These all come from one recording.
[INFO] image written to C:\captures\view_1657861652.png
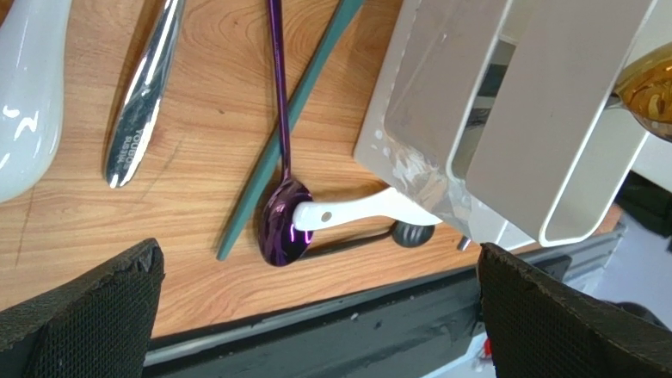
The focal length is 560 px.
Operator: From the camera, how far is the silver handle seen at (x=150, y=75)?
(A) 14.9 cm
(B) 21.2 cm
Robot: B
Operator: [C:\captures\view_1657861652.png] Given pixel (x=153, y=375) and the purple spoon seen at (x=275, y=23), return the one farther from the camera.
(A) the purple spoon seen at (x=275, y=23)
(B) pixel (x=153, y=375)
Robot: B
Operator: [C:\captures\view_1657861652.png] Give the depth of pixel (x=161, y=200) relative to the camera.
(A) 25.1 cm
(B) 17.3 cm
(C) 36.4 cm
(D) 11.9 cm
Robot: A
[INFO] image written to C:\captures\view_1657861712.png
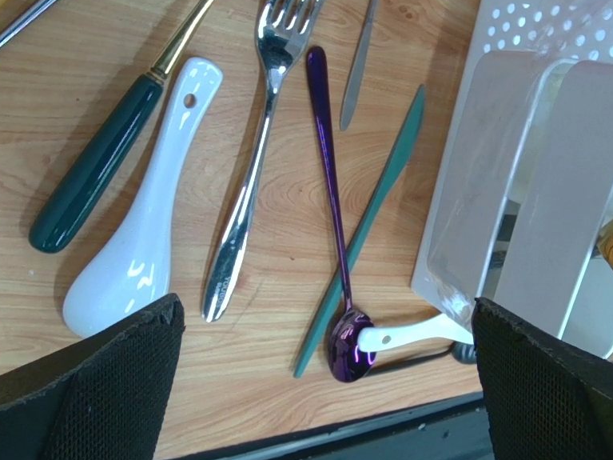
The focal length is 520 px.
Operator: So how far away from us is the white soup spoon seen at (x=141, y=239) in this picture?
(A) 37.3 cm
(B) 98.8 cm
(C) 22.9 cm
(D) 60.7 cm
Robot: C
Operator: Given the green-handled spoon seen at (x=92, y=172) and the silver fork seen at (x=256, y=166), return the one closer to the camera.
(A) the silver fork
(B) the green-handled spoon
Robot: B
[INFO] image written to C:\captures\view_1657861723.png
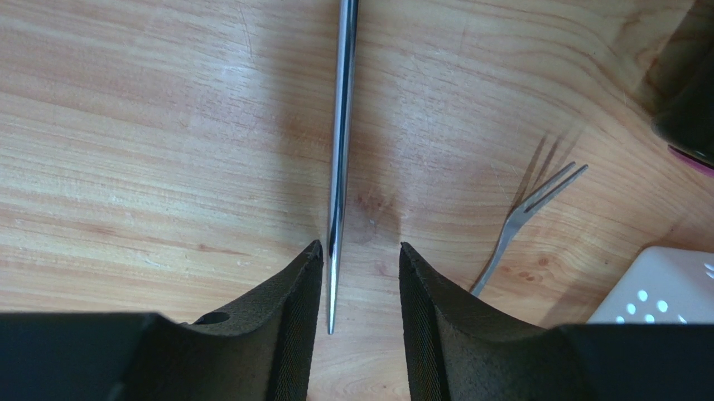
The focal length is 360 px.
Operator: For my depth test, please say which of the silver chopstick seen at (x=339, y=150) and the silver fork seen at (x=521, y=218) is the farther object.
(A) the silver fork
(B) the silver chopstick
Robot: A
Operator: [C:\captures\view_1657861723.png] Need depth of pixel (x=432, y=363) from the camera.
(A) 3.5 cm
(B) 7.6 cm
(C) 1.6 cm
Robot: B
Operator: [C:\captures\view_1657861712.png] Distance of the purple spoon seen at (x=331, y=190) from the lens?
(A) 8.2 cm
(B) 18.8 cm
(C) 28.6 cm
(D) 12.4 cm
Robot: C
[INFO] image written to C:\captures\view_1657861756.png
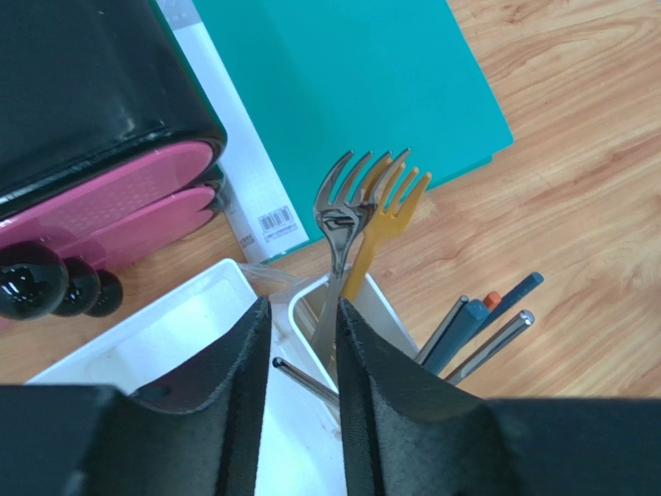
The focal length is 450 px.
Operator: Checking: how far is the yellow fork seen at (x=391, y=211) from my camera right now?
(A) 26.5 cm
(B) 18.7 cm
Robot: B
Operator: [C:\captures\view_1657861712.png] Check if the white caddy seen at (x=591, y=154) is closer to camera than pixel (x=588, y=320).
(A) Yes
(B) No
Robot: A
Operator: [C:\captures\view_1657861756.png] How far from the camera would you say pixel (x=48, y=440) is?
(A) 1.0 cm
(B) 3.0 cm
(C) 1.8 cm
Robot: B
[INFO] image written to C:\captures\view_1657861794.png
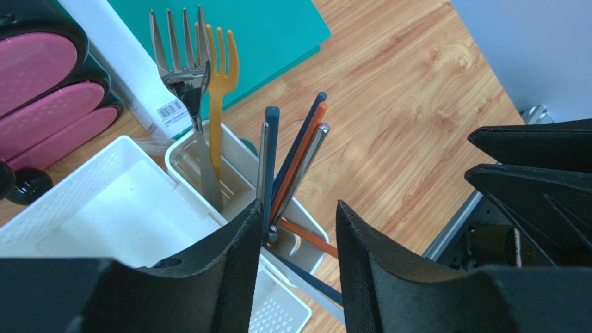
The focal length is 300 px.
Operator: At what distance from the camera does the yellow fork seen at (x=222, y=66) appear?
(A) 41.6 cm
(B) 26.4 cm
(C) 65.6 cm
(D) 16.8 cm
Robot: D
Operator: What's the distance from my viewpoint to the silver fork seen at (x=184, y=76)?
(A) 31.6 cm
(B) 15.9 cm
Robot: B
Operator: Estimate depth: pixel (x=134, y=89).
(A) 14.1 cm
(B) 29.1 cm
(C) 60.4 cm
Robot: B
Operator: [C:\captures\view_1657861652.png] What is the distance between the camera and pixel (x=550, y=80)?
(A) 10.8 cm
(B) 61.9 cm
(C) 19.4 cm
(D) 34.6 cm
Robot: C
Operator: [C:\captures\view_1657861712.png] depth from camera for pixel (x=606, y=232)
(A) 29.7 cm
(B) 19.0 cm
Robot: B
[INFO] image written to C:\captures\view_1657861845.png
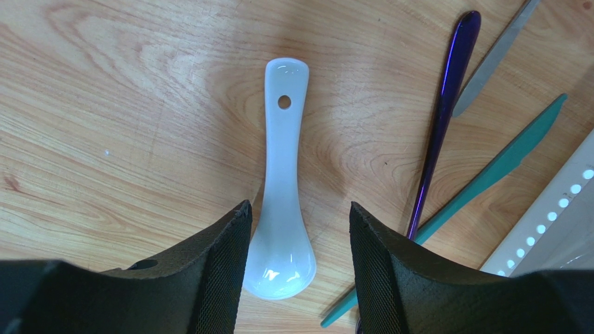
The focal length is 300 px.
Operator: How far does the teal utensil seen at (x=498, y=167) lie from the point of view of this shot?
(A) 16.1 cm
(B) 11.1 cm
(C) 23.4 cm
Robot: A
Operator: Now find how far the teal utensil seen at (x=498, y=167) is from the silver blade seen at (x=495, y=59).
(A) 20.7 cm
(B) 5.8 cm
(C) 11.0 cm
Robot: B
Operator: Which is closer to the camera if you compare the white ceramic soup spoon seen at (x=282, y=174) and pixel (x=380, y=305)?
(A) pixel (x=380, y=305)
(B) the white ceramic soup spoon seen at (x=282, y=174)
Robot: A
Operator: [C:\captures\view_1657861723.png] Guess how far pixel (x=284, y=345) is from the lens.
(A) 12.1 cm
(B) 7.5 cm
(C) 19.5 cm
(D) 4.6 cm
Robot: B
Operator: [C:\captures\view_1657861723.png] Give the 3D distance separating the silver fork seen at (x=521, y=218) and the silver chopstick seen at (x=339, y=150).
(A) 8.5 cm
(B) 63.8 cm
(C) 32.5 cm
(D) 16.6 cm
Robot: A
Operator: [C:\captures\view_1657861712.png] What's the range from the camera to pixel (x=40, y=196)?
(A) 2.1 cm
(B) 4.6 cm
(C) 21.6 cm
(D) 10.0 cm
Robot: C
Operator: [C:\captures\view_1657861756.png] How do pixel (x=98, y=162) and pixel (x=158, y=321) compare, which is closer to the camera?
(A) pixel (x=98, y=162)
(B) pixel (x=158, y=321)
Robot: A
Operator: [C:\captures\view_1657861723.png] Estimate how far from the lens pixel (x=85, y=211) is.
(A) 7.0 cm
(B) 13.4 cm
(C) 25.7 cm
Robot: B
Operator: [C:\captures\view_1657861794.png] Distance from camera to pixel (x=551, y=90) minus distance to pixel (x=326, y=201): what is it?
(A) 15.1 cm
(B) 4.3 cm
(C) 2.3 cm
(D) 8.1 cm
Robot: A
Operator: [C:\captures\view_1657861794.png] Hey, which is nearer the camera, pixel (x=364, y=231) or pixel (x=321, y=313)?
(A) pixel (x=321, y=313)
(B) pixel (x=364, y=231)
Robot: B
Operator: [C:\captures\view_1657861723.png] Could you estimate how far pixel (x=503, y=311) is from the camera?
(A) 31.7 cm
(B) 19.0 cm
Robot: B
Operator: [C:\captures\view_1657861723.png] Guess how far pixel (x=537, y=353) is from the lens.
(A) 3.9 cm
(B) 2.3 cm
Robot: A
